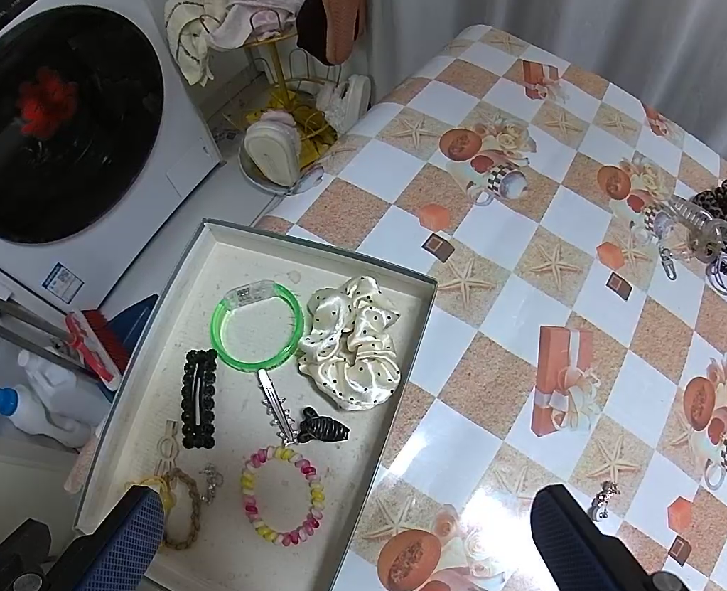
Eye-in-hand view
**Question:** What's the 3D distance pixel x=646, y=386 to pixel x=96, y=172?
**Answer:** Just about 100.3 cm.

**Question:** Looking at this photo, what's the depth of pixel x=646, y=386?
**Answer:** Looks like 32.2 cm.

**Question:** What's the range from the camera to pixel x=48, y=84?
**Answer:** Maybe 57.1 cm.

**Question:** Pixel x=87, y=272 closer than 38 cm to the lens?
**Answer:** no

